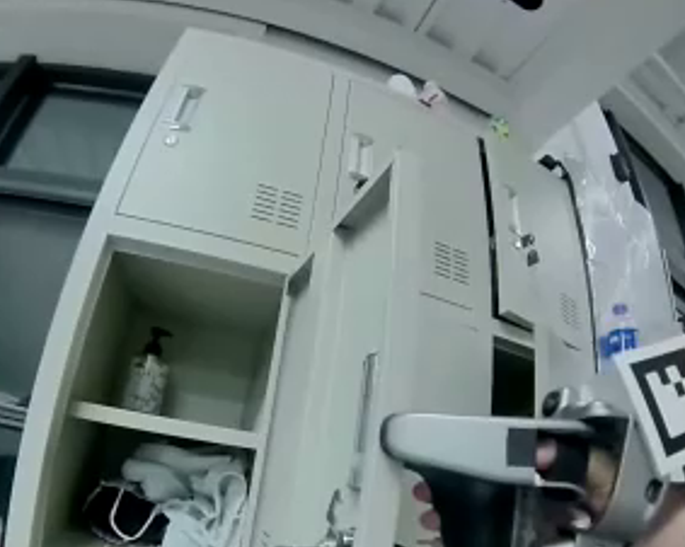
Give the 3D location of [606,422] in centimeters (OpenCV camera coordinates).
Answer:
(13.1, 6.4, 15.3)

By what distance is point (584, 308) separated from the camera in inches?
28.26

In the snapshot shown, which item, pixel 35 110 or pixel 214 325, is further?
pixel 35 110

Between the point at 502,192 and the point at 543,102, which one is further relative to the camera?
the point at 543,102

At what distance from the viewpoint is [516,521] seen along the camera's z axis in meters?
0.18

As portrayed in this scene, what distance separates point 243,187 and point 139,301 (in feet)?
0.97

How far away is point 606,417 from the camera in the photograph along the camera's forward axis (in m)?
0.15

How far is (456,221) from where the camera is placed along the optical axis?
2.132 feet

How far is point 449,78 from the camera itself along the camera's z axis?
163.3 centimetres

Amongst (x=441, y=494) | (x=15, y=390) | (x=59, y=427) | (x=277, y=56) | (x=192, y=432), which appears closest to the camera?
(x=441, y=494)

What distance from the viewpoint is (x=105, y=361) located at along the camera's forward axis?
1.568ft

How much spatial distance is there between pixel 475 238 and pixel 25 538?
77.8 cm

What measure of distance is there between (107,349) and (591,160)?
2.64m

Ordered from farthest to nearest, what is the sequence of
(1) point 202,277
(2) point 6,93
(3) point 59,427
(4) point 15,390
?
(2) point 6,93 > (4) point 15,390 > (1) point 202,277 > (3) point 59,427

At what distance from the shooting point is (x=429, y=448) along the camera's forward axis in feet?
0.56

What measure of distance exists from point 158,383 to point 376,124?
605mm

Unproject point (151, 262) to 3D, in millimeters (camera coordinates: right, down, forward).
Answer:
(-254, -24, 459)

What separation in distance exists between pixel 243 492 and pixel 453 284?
1.492 feet

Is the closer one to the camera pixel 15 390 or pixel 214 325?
pixel 214 325

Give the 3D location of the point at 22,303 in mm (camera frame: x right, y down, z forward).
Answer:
(-1127, 43, 1024)

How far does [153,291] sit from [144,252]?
13.2 cm

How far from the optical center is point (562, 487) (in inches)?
5.95

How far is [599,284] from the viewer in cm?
76.8
